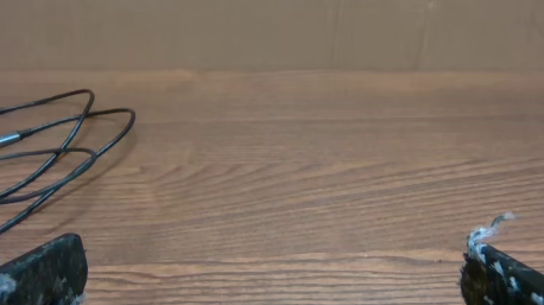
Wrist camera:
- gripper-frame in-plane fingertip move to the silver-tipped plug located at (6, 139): left: 0.300 m; down: 0.129 m
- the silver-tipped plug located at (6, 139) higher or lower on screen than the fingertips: higher
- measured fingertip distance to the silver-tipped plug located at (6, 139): 0.441 m
